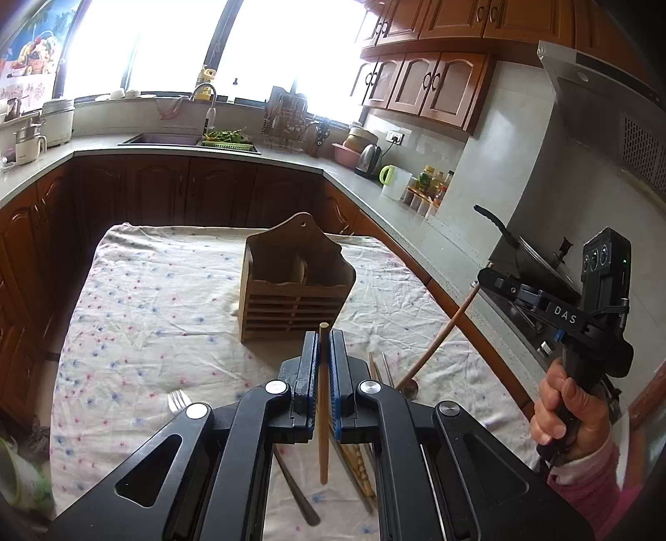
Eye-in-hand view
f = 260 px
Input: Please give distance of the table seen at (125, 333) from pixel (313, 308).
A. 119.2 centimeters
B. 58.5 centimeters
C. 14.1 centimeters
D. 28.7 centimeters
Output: D
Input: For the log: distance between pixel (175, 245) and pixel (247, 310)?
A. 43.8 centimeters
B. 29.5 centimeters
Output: B
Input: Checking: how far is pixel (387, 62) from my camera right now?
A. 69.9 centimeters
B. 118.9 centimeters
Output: B
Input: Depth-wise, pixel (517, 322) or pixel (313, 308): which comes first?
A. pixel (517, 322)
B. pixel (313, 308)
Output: B
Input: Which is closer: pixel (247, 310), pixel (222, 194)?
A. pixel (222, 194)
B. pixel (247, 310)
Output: B
